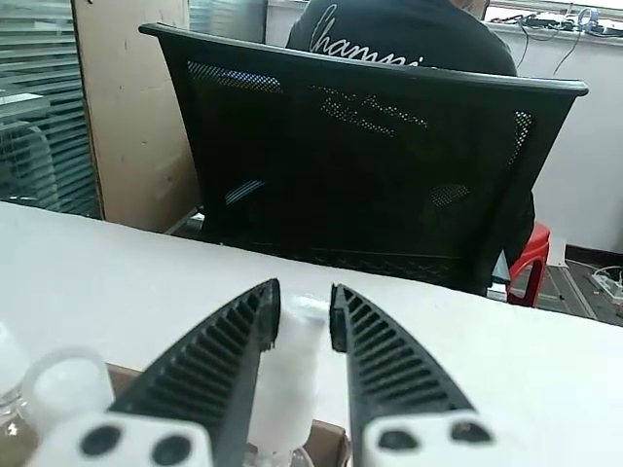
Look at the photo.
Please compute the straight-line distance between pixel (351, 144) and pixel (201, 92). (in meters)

Straight line: 0.198 m.

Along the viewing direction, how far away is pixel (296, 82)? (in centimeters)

Roughly 49.2 cm.

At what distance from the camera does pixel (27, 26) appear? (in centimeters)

Depth: 89.3 cm.

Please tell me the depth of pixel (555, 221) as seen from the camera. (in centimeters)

I'd say 208.3 cm.

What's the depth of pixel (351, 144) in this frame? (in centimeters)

About 53.6 cm from the camera.

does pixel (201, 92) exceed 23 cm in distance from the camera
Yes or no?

Yes

